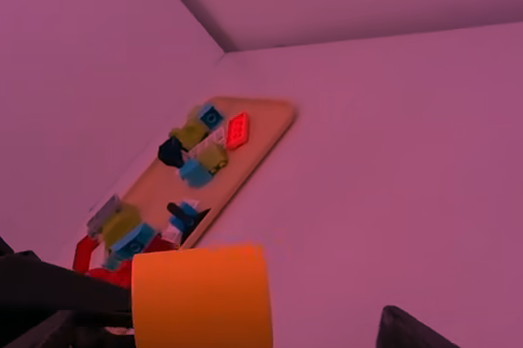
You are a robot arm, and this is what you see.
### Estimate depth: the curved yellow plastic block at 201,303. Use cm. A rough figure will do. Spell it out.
Nine centimetres.

